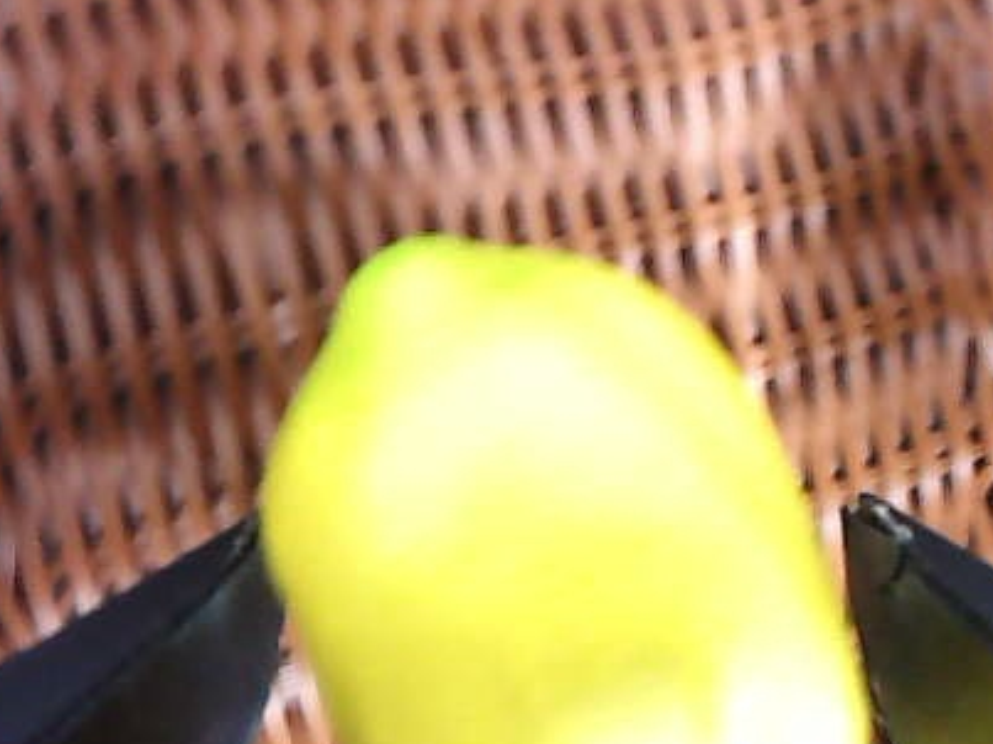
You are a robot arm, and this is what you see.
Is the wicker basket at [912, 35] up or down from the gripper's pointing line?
up
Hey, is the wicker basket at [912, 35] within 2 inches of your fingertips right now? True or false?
false
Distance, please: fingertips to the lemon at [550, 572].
around 0.028 meters
